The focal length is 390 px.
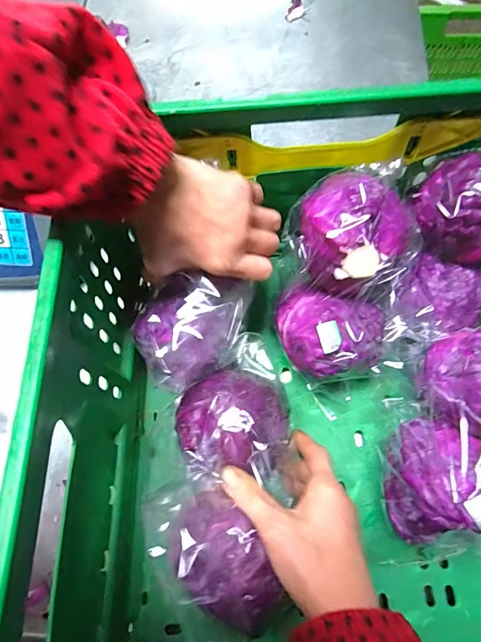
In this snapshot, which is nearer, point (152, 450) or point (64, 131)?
point (64, 131)

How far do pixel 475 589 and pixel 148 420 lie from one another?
1.091ft

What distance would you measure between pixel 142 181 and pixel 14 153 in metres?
0.07

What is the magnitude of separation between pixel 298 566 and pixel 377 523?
15.2 cm

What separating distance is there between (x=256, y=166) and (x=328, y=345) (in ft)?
0.56

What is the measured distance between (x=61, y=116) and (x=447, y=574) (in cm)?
45.3

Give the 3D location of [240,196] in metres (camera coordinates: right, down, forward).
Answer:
(0.000, -0.093, 0.295)

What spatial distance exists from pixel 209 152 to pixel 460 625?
0.45 m

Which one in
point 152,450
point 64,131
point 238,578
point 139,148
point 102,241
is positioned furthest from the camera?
point 152,450

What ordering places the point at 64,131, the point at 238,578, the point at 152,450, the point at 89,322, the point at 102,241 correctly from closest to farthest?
the point at 64,131
the point at 238,578
the point at 89,322
the point at 102,241
the point at 152,450

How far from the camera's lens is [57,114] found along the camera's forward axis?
7.86 inches

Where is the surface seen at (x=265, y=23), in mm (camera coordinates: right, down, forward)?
(38, -447, 592)

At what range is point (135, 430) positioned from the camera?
38.1cm

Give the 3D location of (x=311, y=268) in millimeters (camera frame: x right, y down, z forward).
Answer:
(60, -44, 331)

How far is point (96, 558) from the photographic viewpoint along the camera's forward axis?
0.30m

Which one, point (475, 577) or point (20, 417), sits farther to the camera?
point (475, 577)

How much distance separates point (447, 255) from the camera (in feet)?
1.13

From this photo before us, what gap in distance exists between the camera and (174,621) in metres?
0.34

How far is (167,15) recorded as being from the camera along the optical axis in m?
0.62

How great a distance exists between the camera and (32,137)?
20.0 centimetres

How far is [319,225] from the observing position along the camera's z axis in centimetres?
32.0

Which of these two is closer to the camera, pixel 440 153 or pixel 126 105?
pixel 126 105

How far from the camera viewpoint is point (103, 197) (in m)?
0.23
